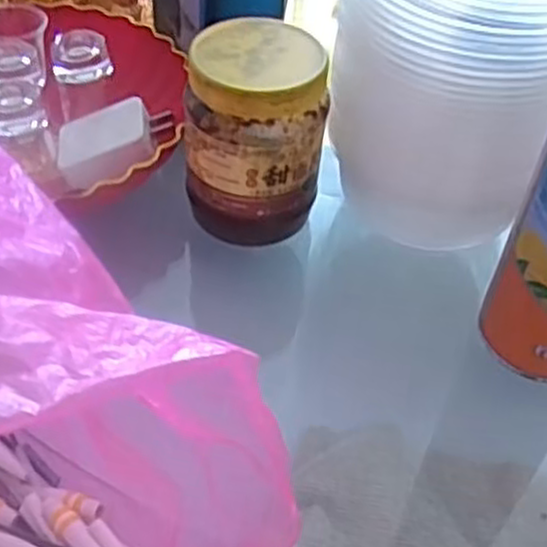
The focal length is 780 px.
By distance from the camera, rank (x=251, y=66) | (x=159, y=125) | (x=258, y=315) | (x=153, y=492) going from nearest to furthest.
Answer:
(x=153, y=492) → (x=251, y=66) → (x=159, y=125) → (x=258, y=315)

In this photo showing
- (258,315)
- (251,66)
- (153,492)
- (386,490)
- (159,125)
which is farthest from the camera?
(258,315)

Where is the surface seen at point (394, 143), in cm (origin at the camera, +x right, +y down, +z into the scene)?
(6.2, -6.7, 40.8)

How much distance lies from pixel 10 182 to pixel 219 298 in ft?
0.789

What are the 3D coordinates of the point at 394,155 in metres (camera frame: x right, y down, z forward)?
(0.063, -0.062, 0.414)

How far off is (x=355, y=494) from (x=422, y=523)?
0.032m

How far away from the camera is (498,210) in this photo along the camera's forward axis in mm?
406

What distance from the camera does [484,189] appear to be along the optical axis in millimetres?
403

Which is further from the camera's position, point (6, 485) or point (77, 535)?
point (6, 485)

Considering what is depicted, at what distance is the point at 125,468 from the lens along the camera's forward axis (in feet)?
1.062

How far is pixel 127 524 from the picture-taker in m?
0.330

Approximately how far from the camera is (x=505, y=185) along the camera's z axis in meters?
0.394

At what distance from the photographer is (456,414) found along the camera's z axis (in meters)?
0.498

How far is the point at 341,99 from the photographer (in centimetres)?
40.2

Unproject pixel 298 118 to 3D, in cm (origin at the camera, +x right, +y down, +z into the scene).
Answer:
(1.2, -7.7, 39.3)

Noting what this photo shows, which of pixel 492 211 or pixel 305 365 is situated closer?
pixel 492 211

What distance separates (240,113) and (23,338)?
8.24 inches

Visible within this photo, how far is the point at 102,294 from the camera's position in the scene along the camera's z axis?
11.06 inches

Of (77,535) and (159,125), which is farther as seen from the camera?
(159,125)

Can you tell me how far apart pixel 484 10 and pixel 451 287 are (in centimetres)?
19.0

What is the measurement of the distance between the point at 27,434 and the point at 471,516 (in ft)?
0.679

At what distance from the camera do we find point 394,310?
0.523 meters

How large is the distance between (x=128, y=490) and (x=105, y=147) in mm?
212
